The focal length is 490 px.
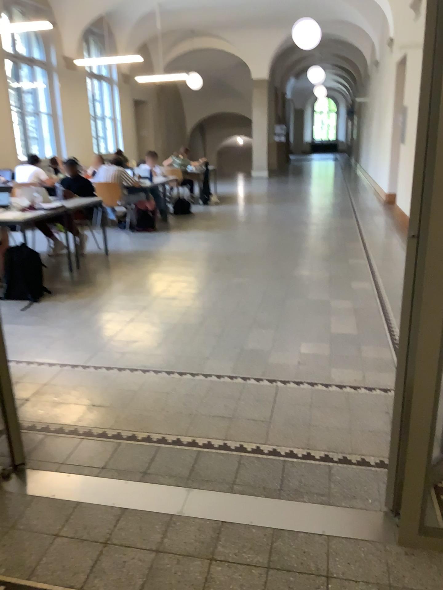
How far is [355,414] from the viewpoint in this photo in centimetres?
262

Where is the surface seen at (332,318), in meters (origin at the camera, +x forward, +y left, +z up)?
(3.98, -0.90, -0.24)

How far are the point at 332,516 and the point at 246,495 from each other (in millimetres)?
350

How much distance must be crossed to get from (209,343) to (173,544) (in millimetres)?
1878

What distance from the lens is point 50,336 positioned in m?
3.77

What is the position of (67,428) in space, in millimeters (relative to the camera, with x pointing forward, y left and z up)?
(2551, 797, -728)

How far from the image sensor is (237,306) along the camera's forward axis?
14.1 feet

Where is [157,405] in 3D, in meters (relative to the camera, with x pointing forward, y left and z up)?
(2.78, 0.36, -0.66)

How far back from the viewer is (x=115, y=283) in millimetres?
4934

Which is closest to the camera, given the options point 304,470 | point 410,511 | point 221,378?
point 410,511

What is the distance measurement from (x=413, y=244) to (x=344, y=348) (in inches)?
79.0

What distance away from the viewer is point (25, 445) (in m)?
2.43

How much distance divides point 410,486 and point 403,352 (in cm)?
47

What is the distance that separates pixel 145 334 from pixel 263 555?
2238mm

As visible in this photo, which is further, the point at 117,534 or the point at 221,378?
the point at 221,378

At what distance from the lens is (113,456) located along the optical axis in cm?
236

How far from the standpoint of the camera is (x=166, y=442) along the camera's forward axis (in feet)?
7.97

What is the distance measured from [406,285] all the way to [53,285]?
397 centimetres

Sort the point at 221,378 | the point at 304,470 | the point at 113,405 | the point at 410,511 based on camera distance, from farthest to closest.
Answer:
the point at 221,378, the point at 113,405, the point at 304,470, the point at 410,511

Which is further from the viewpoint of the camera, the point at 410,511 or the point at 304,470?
the point at 304,470

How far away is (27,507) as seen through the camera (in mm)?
2035

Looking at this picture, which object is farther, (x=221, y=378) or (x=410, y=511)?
(x=221, y=378)

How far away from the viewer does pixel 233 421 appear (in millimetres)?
2605
